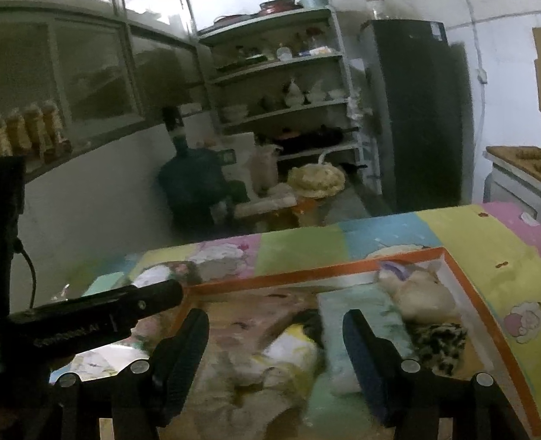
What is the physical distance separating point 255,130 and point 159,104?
0.90 m

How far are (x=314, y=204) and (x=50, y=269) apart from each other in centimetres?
90.4

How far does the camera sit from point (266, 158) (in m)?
1.43

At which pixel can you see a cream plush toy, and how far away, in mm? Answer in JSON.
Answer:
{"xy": [417, 294], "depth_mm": 170}

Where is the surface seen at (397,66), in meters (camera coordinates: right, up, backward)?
(0.811, 1.024, -1.382)

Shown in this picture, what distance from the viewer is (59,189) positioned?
534 mm

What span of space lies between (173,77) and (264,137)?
85.5cm

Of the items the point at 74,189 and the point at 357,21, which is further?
the point at 357,21

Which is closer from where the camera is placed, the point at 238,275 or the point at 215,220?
the point at 238,275

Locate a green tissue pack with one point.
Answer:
(370, 312)

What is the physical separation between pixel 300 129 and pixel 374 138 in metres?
0.61

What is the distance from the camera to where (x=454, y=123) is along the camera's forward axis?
4.982 ft

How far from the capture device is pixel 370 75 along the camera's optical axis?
66.95 inches

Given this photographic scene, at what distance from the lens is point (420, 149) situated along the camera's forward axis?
1631 mm

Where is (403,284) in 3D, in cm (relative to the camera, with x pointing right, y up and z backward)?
(10.4, -4.9, -18.6)

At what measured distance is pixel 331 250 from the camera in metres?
0.36

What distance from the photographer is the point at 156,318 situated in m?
0.23

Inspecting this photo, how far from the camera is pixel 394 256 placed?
0.851 ft

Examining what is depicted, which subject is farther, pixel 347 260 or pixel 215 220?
pixel 215 220
